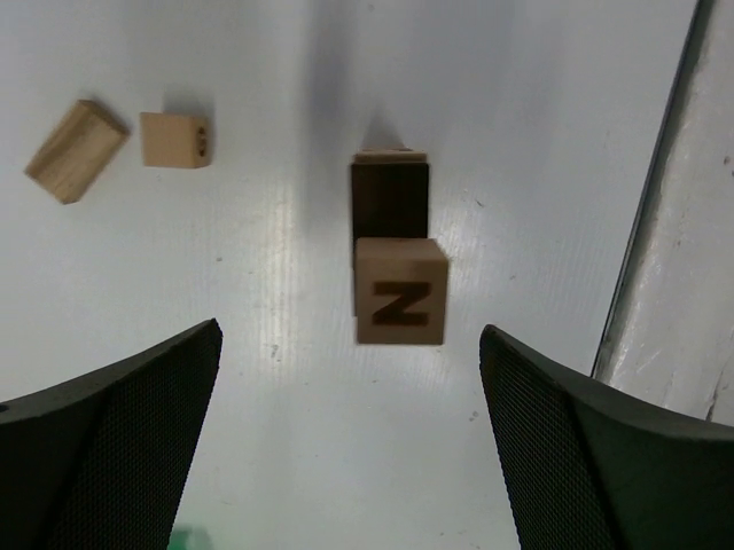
Q1. Looking at a transparency of this image from the side where it reads correctly, is the block seen at (87,136) to the right or left?
A1. Left.

Q2. Nudging the block seen at (87,136) so it sits nearer the image's vertical centre line means moving it which way, left or right?
A2. Right.

